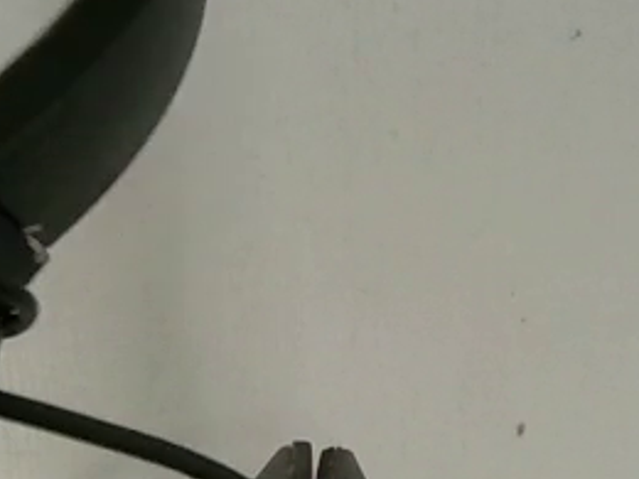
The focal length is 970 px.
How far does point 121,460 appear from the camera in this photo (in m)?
0.372

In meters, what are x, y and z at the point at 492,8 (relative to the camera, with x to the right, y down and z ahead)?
(0.085, -0.111, 0.484)

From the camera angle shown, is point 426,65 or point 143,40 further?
point 426,65

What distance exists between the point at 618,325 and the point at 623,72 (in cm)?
13.7

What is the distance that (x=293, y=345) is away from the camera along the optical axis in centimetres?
41.6

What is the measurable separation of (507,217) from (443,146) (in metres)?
0.052

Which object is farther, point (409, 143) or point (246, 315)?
point (409, 143)

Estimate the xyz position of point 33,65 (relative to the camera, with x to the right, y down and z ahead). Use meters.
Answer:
(-0.030, -0.018, 0.104)

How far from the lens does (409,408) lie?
0.447 m

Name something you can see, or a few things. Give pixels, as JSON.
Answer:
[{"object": "thin cord", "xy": [121, 431]}]

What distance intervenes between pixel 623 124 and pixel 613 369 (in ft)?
0.440

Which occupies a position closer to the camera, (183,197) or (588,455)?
(183,197)

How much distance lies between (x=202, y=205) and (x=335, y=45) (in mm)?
97

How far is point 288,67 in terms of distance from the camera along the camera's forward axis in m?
0.421

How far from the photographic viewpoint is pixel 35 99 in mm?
102

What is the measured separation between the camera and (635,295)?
53.2 cm

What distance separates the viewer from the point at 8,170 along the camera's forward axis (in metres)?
0.103

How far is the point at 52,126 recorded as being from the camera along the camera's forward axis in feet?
0.344
